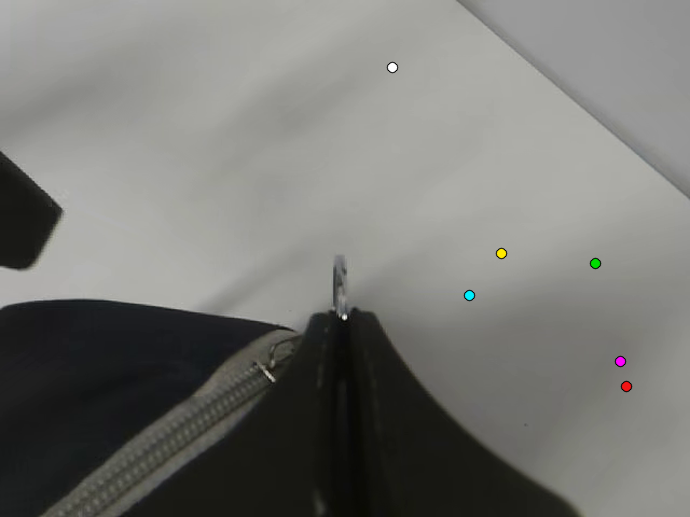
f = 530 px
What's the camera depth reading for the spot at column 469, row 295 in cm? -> 31.9cm
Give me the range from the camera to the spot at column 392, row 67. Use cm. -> 40.7cm
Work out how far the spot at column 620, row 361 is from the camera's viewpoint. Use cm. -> 29.5cm
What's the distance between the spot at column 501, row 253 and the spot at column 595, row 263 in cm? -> 5.5cm
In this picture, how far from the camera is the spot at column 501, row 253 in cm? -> 33.1cm
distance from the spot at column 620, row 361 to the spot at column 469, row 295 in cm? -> 8.8cm
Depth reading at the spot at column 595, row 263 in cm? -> 32.3cm
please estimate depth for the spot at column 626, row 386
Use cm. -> 28.9cm
